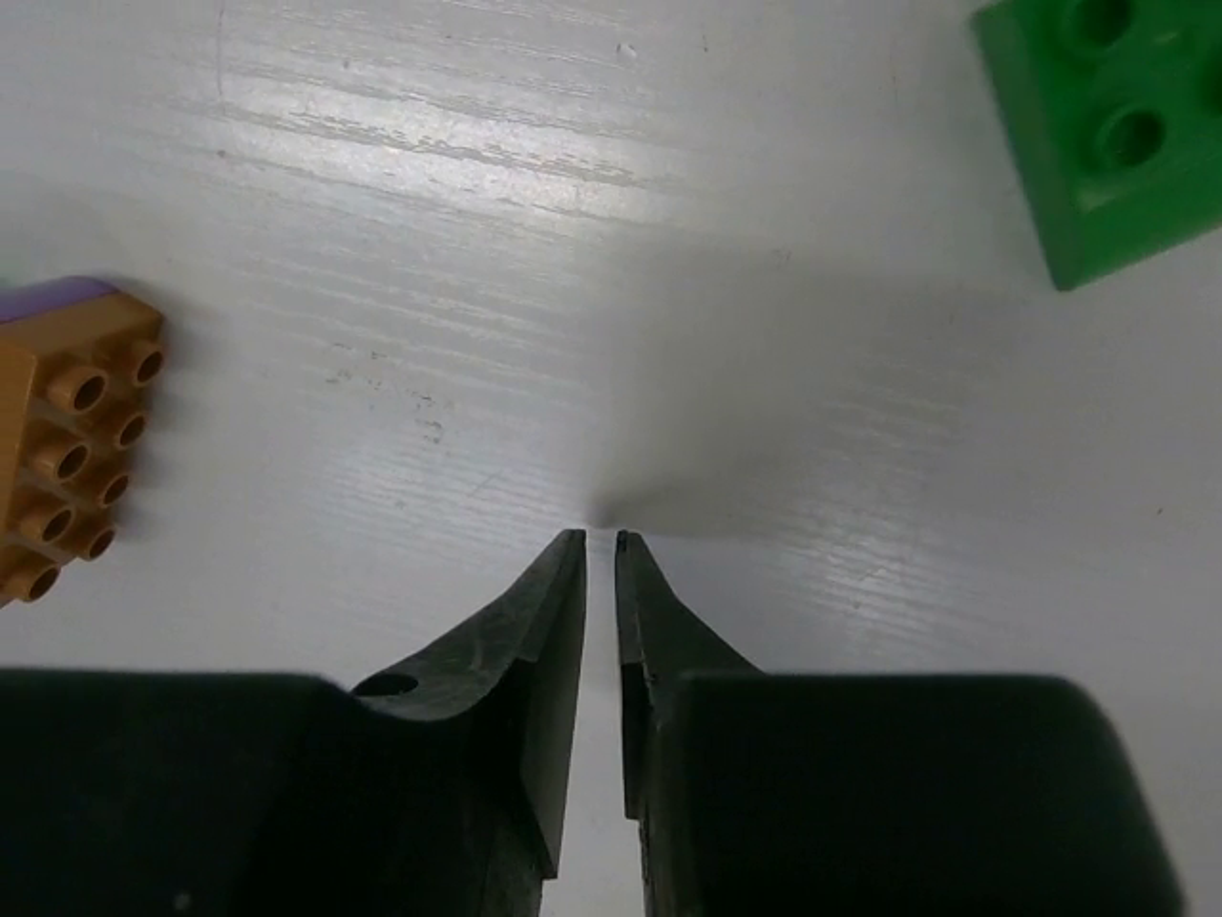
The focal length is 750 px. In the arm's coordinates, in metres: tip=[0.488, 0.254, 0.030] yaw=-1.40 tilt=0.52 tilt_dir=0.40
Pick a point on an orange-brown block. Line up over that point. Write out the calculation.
Orange-brown block: pixel (79, 363)
Going straight down, the gripper lands at: (605, 529)
Error right in the image: about -0.091 m
Error up in the image: about 0.039 m
Image right, in the arm's axes = (cos(yaw), sin(yaw)) = (cos(-1.40), sin(-1.40)) = (0.170, -0.985)
Image up, in the arm's axes = (-sin(yaw), cos(yaw)) = (0.985, 0.170)
Move = error right * image right + error up * image up = -0.091 * (0.170, -0.985) + 0.039 * (0.985, 0.170) = (0.023, 0.096) m
New position = tip + move = (0.488, 0.254) + (0.023, 0.096) = (0.511, 0.350) m
Length of the move = sqrt(0.023^2 + 0.096^2) = 0.099 m
Lined up to begin with (within 0.02 m)? 0.099 >= 0.02, so no
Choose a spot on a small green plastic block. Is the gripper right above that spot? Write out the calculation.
Small green plastic block: pixel (1110, 85)
Going straight down, the gripper lands at: (605, 529)
Error right in the image: about 0.073 m
Error up in the image: about 0.082 m
Image right, in the arm's axes = (cos(yaw), sin(yaw)) = (cos(-1.40), sin(-1.40)) = (0.170, -0.985)
Image up, in the arm's axes = (-sin(yaw), cos(yaw)) = (0.985, 0.170)
Move = error right * image right + error up * image up = 0.073 * (0.170, -0.985) + 0.082 * (0.985, 0.170) = (0.093, -0.058) m
New position = tip + move = (0.488, 0.254) + (0.093, -0.058) = (0.581, 0.196) m
Length of the move = sqrt(0.093^2 + (-0.058)^2) = 0.110 m
Lined up (within 0.02 m)? 0.110 >= 0.02, so no
